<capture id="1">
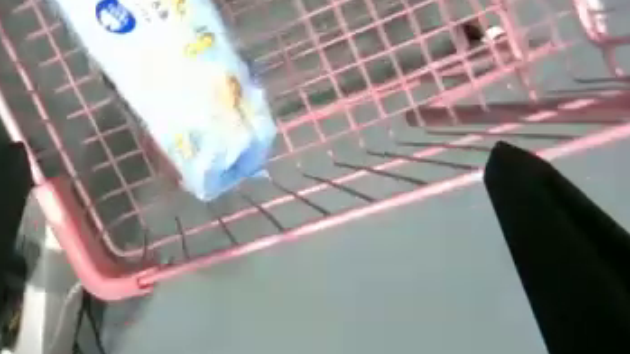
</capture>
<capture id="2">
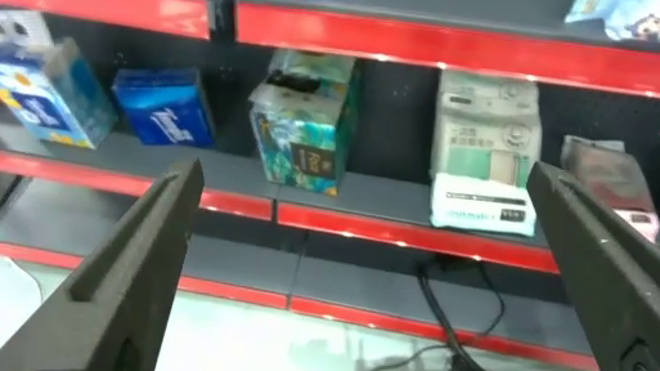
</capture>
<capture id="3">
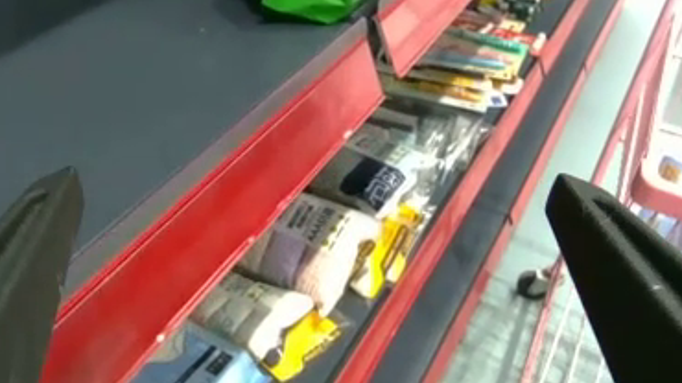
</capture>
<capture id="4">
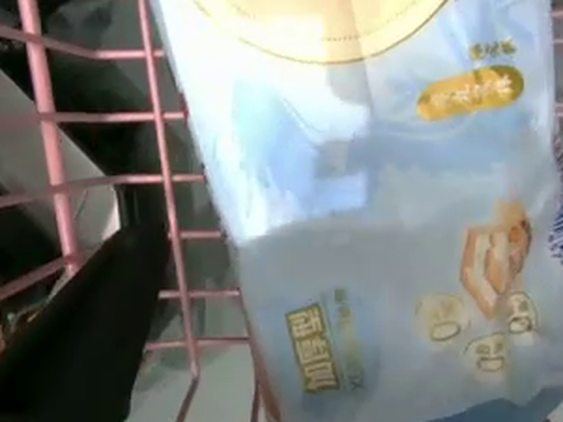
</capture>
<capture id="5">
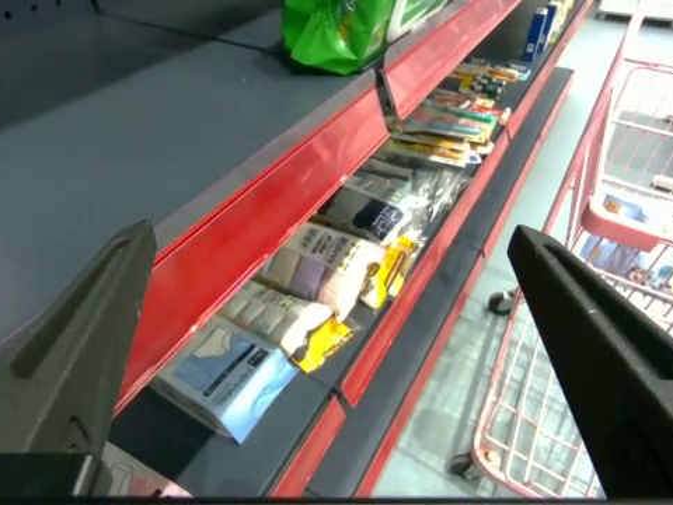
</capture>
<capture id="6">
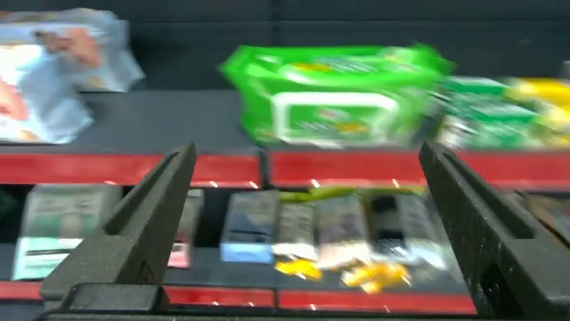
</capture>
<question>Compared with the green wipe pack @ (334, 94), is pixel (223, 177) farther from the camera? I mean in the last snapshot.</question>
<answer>Yes.</answer>
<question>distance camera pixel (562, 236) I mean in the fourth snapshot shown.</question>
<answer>Its depth is about 12.7 centimeters.</answer>
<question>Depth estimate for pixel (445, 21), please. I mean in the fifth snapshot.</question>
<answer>41.1 centimeters or so.</answer>
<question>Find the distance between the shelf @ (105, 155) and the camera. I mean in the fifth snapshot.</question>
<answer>24.1 centimeters or so.</answer>
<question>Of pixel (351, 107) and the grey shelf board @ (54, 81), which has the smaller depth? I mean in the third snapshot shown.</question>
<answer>The grey shelf board @ (54, 81) is the nearer one.</answer>
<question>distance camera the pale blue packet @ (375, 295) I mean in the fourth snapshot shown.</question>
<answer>12.2 centimeters or so.</answer>
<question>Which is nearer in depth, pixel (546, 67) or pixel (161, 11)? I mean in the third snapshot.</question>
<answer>Going with pixel (161, 11).</answer>
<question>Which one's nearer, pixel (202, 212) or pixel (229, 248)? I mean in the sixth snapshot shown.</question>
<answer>It looks like pixel (229, 248) is nearer.</answer>
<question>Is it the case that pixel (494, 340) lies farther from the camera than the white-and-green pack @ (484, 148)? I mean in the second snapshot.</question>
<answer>Yes.</answer>
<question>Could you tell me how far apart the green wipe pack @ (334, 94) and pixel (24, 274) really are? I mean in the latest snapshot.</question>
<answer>Approximately 83.3 centimeters.</answer>
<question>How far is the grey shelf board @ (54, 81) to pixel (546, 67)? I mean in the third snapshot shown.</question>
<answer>Around 105.5 centimeters, point to point.</answer>
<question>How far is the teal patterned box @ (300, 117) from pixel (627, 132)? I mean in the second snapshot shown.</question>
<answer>roughly 65.7 centimeters</answer>
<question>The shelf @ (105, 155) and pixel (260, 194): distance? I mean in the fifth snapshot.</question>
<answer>Around 8.9 centimeters.</answer>
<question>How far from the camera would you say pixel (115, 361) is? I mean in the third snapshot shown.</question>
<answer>21.2 centimeters.</answer>
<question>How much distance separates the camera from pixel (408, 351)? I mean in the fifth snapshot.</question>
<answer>Maybe 108.1 centimeters.</answer>
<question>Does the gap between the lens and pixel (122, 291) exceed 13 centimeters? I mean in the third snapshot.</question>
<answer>Yes.</answer>
